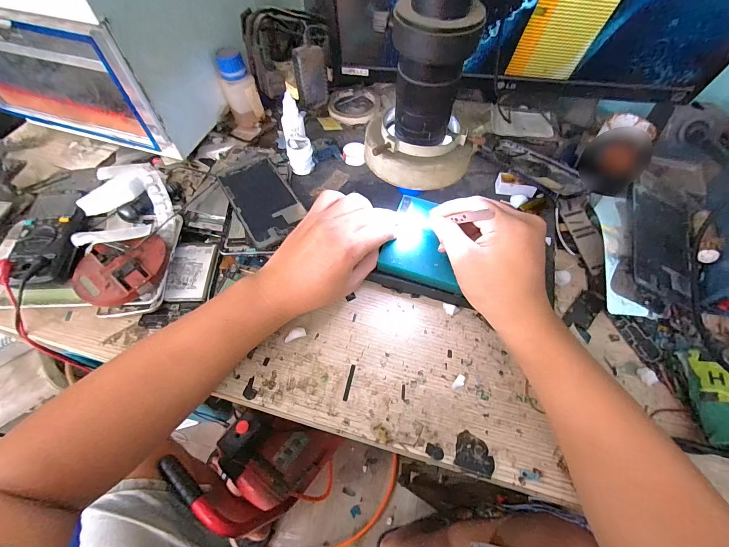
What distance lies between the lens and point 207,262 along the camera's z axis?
0.399 metres

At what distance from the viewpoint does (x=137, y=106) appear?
0.393 meters

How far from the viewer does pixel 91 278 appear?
358 millimetres

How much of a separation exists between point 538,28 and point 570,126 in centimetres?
17.4

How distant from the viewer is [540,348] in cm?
27.1

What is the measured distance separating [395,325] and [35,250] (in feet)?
1.316

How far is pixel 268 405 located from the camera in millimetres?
322

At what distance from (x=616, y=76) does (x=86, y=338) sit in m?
0.728

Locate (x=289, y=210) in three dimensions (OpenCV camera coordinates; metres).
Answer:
(-0.091, -0.077, 0.403)

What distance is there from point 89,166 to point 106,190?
0.116m

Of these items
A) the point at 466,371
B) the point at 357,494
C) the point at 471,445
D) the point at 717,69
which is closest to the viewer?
the point at 471,445

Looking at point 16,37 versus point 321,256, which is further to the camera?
point 16,37

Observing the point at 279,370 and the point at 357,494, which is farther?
the point at 357,494

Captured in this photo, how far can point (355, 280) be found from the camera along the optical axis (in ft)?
1.134

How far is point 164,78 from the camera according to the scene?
41.2 centimetres

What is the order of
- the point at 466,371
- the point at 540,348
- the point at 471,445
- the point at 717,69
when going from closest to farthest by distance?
the point at 540,348, the point at 471,445, the point at 466,371, the point at 717,69

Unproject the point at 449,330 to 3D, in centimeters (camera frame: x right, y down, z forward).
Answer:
(9.2, 6.2, 36.3)

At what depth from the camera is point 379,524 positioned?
0.869 metres

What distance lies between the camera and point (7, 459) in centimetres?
24.5

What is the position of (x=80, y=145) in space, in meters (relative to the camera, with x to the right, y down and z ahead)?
(-0.437, -0.196, 0.511)

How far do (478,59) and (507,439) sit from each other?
462mm

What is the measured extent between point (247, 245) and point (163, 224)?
0.364 ft

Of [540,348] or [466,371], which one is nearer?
[540,348]
